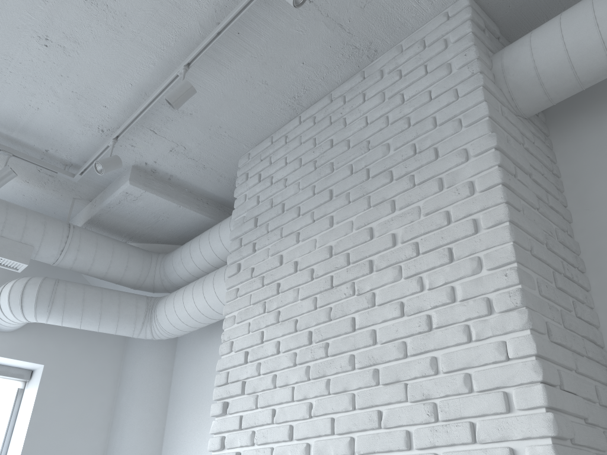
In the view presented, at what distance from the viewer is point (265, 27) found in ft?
8.16

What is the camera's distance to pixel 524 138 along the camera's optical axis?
7.04 feet

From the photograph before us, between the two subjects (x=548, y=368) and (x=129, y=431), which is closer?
(x=548, y=368)

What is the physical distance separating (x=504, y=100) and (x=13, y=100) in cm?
259

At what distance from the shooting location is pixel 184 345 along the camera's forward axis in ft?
13.9

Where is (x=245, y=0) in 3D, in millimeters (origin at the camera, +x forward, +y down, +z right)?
(2271, -980, -252)

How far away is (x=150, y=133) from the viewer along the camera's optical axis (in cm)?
319

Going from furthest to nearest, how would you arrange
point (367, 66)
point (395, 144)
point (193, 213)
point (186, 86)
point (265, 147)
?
point (193, 213) > point (265, 147) > point (367, 66) > point (186, 86) > point (395, 144)

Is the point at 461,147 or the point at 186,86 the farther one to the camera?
the point at 186,86

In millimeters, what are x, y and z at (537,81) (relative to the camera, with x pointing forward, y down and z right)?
(2068, -575, 922)

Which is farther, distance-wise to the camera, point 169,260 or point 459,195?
point 169,260

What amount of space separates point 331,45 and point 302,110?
1.60ft

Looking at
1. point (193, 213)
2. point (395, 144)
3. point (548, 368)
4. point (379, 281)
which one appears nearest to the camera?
point (548, 368)

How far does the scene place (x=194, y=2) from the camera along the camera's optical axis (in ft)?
7.78

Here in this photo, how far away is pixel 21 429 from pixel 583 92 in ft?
13.5

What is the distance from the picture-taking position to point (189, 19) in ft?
8.05

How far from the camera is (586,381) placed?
170 cm

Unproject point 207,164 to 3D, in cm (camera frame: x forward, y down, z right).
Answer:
(346, -41, -63)

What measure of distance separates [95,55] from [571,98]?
231 centimetres

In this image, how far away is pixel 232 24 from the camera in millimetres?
2373

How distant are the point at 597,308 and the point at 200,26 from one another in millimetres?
2100

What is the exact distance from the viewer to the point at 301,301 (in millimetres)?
2412

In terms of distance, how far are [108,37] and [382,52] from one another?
4.39ft
